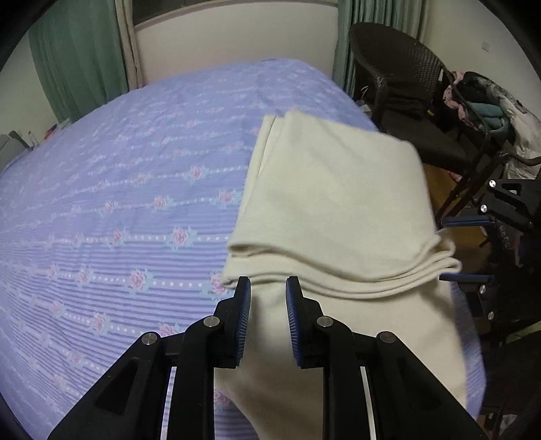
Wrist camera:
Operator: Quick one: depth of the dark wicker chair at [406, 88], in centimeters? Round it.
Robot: It's 59 cm away.
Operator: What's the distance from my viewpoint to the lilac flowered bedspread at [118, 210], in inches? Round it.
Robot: Around 9 in.
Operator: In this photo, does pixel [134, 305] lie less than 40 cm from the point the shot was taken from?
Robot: yep
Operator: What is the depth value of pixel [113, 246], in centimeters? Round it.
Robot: Roughly 20 cm.
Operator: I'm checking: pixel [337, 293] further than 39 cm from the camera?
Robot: nope
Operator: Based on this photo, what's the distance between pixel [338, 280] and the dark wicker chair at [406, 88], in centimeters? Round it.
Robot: About 95 cm apart.
